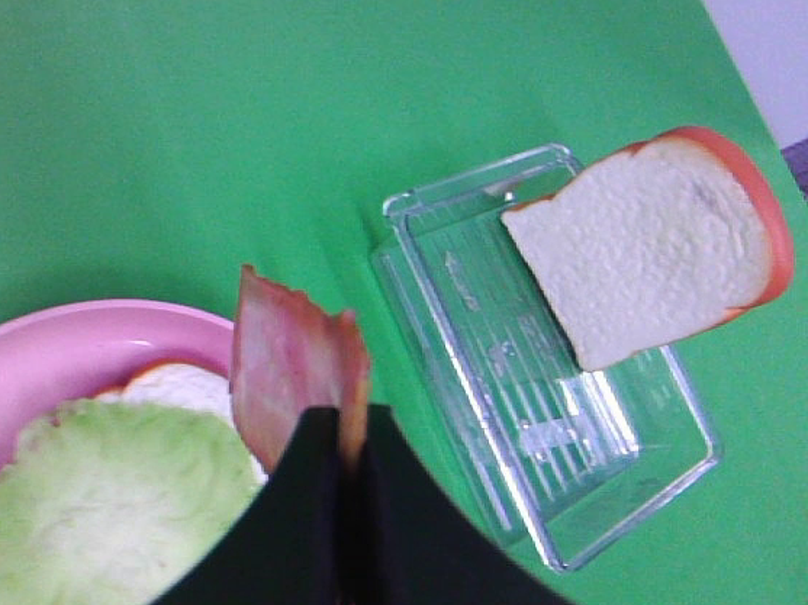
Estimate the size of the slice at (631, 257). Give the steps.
True size ≈ 13.0 cm
Edge pixels: (548, 299), (769, 188)
Size in pixels = √((769 − 548)² + (299 − 188)²) = 247 px
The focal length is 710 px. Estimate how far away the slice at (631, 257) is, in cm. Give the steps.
Depth = focal length × true size ÷ size in pixels = 710 × 13.0 ÷ 247 = 37.4 cm
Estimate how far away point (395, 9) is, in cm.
45.8
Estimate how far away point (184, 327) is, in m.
0.31
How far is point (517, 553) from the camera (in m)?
0.38
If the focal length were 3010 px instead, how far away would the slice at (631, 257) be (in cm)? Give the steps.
Depth = focal length × true size ÷ size in pixels = 3010 × 13.0 ÷ 247 = 158.4 cm
